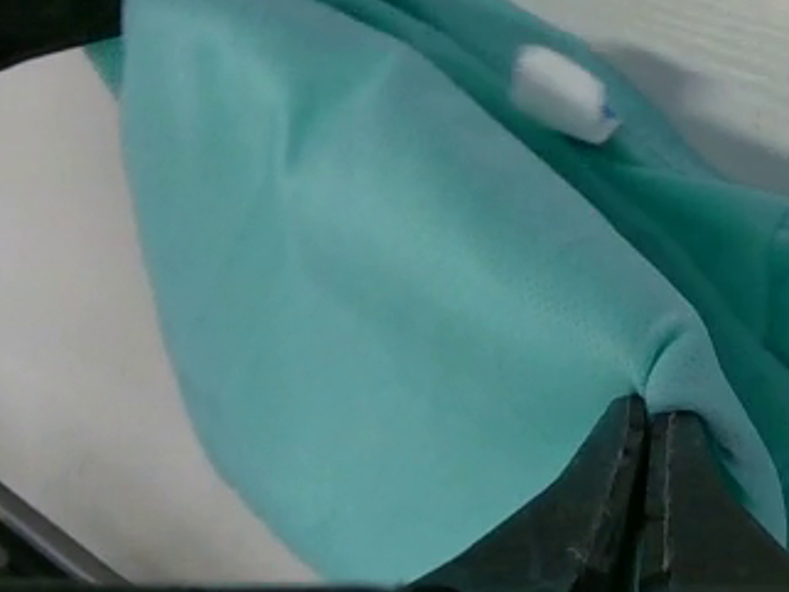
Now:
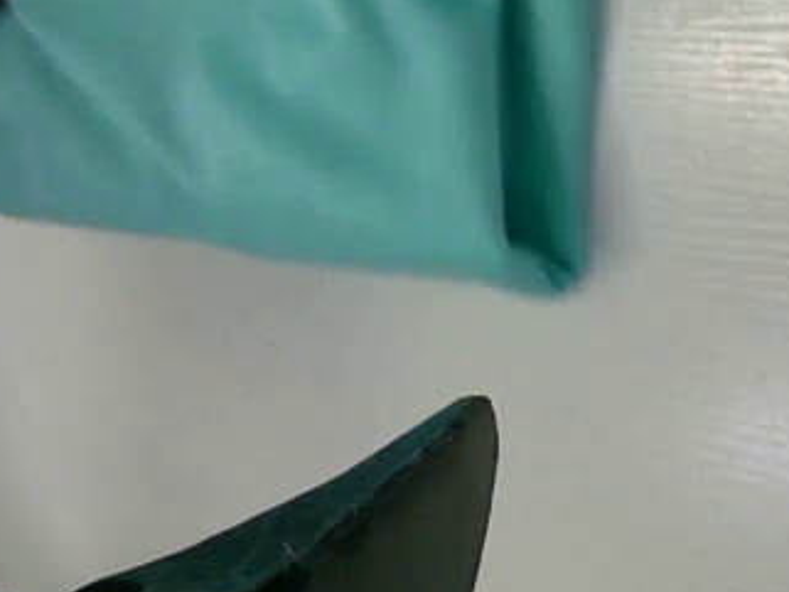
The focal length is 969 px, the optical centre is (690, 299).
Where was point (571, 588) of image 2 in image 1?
hidden
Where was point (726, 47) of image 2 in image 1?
out of view
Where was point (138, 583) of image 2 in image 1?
on the gripper
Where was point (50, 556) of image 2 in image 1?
out of view
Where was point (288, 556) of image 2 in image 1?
on the gripper
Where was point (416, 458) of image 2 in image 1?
on the gripper
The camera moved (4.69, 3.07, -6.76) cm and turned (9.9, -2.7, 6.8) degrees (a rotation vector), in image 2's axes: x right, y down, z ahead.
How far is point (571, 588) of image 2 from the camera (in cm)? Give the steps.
Match in image 1: hidden, so can't triangulate
Depth: about 33.3 cm
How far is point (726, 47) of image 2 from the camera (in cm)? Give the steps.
Match in image 1: out of view, so can't triangulate
Depth: about 25.3 cm
